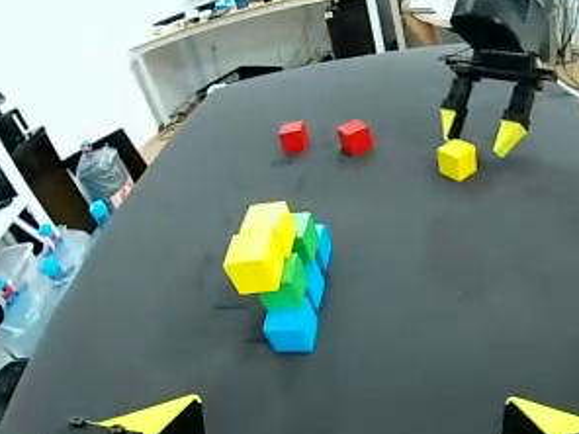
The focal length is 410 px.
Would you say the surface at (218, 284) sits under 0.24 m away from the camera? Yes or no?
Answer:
No
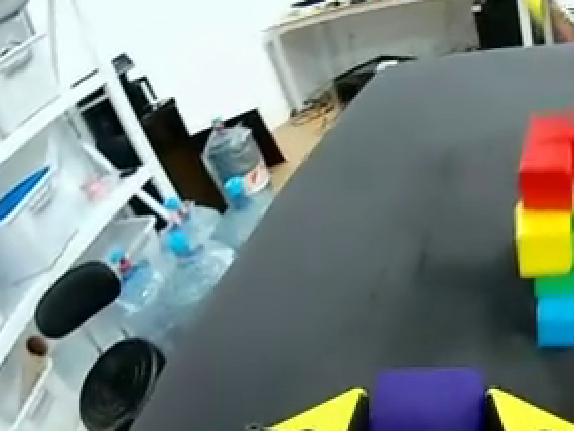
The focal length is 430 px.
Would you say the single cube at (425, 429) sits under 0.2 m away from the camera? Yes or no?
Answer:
Yes
